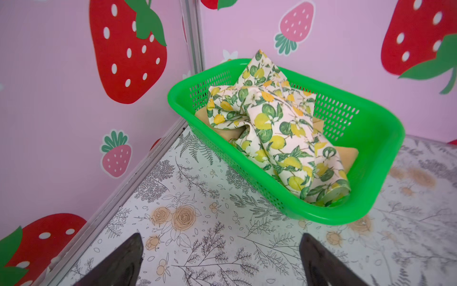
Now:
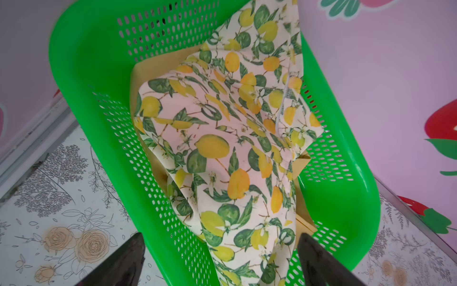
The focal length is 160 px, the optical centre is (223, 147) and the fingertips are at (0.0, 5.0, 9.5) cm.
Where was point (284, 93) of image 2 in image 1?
[281, 90]
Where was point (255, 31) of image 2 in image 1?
[252, 77]
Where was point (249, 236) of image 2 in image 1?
[289, 128]
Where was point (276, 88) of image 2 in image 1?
[275, 89]
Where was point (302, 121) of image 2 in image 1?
[300, 97]
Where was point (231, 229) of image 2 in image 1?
[274, 121]
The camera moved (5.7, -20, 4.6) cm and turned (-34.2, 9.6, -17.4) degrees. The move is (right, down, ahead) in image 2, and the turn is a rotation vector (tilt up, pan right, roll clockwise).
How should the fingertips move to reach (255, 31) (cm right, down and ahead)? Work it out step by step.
Match in image 1: (252, 77)
Lens distortion: small
Corrected for the turn = (252, 77) rotated by (34.2, -9.6, 17.4) degrees = (286, -76)
Shift in y = -76 − 31 = -107 px
Pixels from centre = -76 − 147 = -223 px
Depth = (focal length × move down − pixels from centre × move ahead) ÷ shift = (160 × (-20) − (-223) × 4.6) ÷ (-107) = (-3200 − (-1025.8)) ÷ (-107) = -2174.2 ÷ (-107) = 20.3 cm
Right of the camera ≈ 4.1 cm
Down from the camera ≈ -13.9 cm
Offset = (right, down, depth) − fingertips = (4.1, -13.9, 20.3) − (0.0, 5.0, 9.5) = (4.1, -18.9, 10.8) cm
Would closing now pinch that exact spot? no
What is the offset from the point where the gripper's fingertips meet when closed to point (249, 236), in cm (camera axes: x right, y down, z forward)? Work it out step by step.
Match in image 1: (289, 128)
Lens distortion: small
Corrected for the turn = (289, 128) rotated by (34.2, -9.6, 17.4) degrees = (291, 40)
Shift in y = 40 − 236 = -196 px
Pixels from centre = 40 − 147 = -107 px
Depth = (focal length × move down − pixels from centre × move ahead) ÷ shift = (160 × (-20) − (-107) × 4.6) ÷ (-196) = (-3200 − (-492.2)) ÷ (-196) = -2707.8 ÷ (-196) = 13.8 cm
Right of the camera ≈ 2.2 cm
Down from the camera ≈ 7.2 cm
Offset = (right, down, depth) − fingertips = (2.2, 7.2, 13.8) − (0.0, 5.0, 9.5) = (2.2, 2.2, 4.3) cm
Would closing now pinch that exact spot? no
